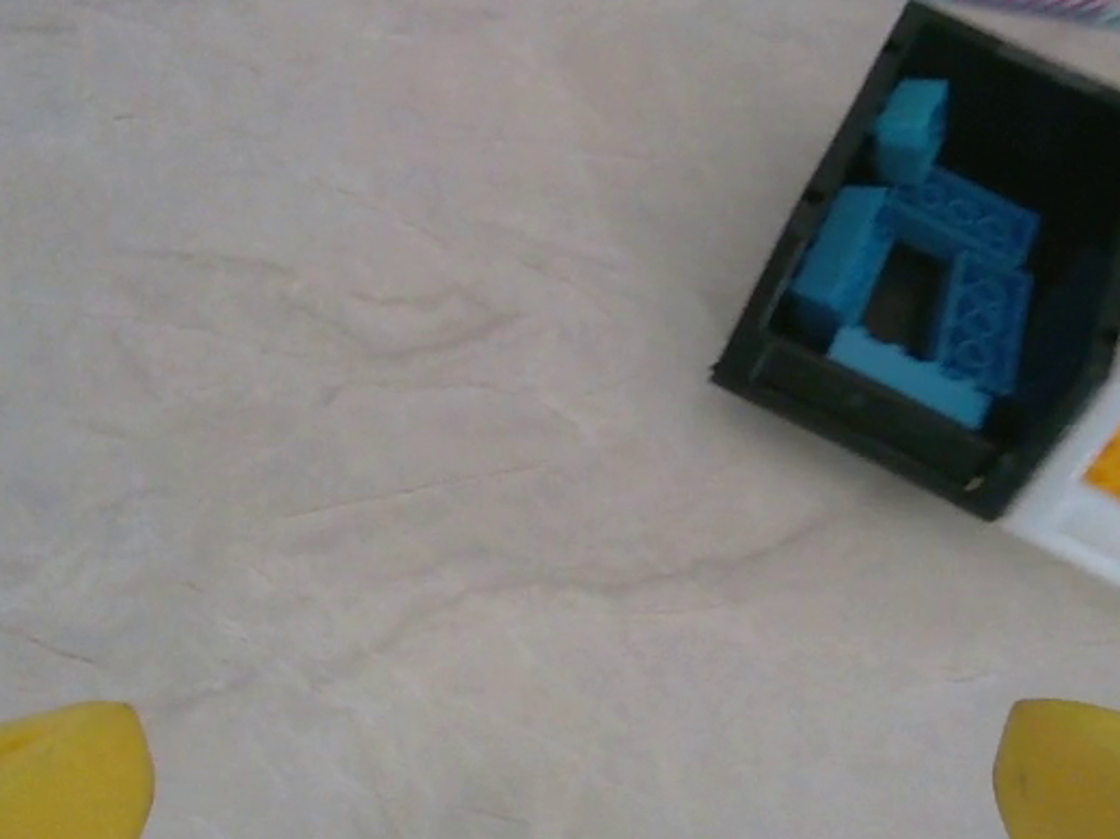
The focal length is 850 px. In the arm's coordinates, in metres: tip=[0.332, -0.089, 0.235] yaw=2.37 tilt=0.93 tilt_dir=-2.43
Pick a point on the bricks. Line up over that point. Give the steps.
Bricks: pixel (985, 326)
Spot straight below the gripper: (494, 821)
Offset right in the image ≈ 0.197 m
Offset up in the image ≈ 0.186 m
Image right, in the arm's axes = (cos(yaw), sin(yaw)) = (cos(2.37), sin(2.37)) = (-0.717, 0.697)
Image up, in the arm's axes = (-sin(yaw), cos(yaw)) = (-0.697, -0.717)
Move = offset right × image right + offset up × image up = 0.197 × (-0.717, 0.697) + 0.186 × (-0.697, -0.717) = (-0.271, 0.004) m
Goal = tip + move = (0.332, -0.089) + (-0.271, 0.004) = (0.061, -0.085) m
Distance to move = √((-0.271)² + 0.004²) = 0.271 m
Lined up to begin with (within 0.02 m)? 0.271 ≥ 0.02, so no
